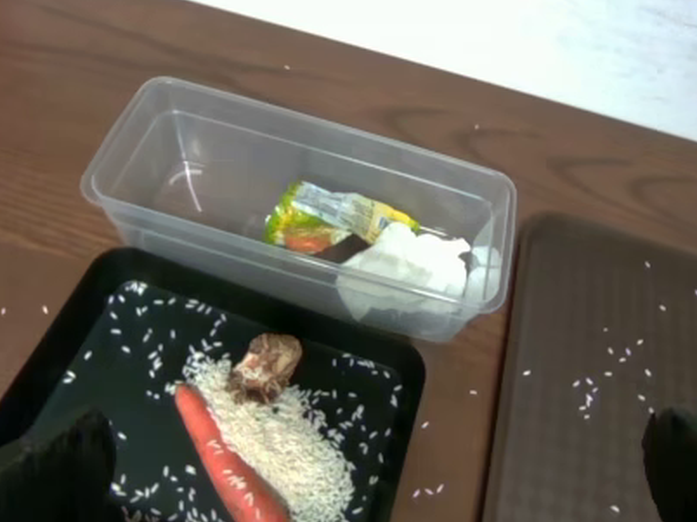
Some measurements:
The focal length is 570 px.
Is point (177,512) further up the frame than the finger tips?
No.
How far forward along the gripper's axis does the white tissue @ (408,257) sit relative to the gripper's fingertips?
About 35.7 cm, forward only.
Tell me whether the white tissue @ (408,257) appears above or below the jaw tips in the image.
The white tissue @ (408,257) appears above the jaw tips in the image.
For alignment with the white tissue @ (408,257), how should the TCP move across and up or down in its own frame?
It's 2.1 cm right and 15.6 cm down.
